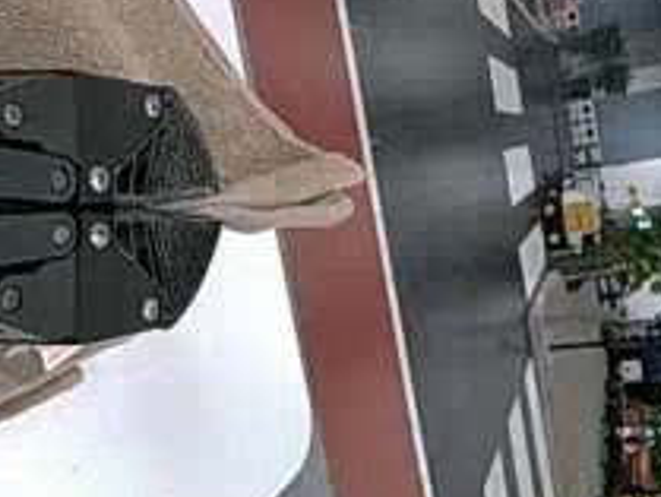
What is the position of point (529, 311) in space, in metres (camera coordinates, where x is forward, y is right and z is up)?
(6.477, 1.931, -0.617)

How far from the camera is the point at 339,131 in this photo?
288.1cm

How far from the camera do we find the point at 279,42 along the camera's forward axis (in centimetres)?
247.3

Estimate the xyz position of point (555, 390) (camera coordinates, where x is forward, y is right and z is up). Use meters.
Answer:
(7.102, 2.385, -1.519)

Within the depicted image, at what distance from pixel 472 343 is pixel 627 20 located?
7.597 metres

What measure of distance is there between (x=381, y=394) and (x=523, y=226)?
15.027 feet

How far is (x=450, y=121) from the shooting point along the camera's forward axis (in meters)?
4.682

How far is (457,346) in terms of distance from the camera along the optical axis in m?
4.041

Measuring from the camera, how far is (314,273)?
2502mm

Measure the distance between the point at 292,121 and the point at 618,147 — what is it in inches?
354.04

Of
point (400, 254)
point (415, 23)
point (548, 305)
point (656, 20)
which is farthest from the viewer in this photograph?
point (656, 20)

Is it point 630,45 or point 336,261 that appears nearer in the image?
point 336,261

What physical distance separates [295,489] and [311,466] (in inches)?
4.74

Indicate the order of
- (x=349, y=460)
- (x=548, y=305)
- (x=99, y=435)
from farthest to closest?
(x=548, y=305), (x=349, y=460), (x=99, y=435)

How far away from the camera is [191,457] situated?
0.412 metres

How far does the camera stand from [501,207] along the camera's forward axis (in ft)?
19.414

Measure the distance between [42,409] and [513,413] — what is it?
5291mm

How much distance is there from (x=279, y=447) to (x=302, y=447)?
2.8 centimetres

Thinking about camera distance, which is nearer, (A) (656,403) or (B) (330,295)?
(B) (330,295)

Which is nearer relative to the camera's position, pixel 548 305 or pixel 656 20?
pixel 548 305

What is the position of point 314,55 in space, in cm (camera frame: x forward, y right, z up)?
(273.0, -5.5, 76.6)

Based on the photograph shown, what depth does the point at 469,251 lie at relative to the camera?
4707mm

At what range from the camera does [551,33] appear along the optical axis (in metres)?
10.168
